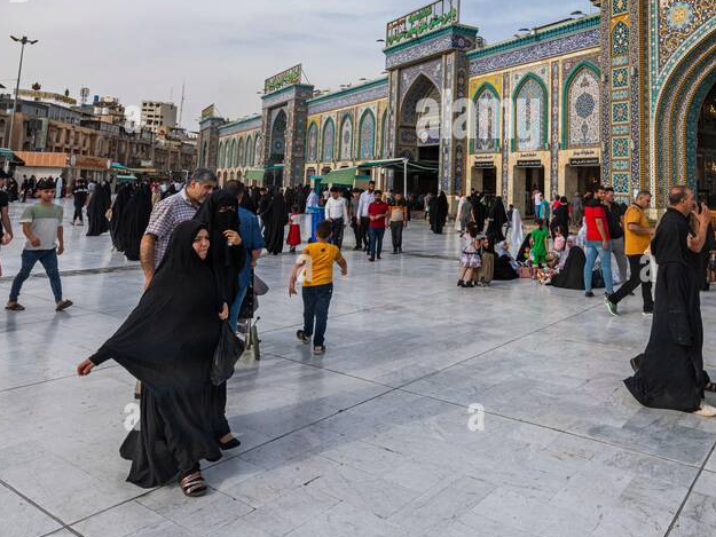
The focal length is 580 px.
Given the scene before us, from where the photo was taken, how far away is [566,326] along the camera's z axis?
588 centimetres

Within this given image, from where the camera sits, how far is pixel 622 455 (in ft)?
9.83

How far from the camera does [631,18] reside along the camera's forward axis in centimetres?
1430

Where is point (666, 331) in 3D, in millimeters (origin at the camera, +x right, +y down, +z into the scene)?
(2039, 426, 3601)

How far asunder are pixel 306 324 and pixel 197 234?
2338mm

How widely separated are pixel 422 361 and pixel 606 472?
6.92 feet

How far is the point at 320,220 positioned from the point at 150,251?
169 cm

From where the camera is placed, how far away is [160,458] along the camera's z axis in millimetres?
3075

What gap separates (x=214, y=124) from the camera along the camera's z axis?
54714 millimetres

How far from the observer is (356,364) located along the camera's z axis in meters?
4.81

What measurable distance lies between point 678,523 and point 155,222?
116 inches

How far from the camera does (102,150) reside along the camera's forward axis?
71542 millimetres

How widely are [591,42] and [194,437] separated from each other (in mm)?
19018

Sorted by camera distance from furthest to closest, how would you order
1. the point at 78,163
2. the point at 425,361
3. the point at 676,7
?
the point at 78,163 → the point at 676,7 → the point at 425,361

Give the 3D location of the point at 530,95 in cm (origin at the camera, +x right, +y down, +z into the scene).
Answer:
(652, -646, 2025)

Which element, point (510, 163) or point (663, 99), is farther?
point (510, 163)

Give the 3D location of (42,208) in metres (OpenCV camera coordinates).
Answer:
(-3.29, -0.73, 7.11)

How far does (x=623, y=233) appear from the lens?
6891 mm

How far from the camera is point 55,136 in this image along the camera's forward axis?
6362cm

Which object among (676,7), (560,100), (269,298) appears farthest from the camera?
(560,100)

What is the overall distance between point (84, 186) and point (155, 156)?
217 feet

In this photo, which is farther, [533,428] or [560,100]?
[560,100]

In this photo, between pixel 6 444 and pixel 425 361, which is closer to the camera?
pixel 6 444
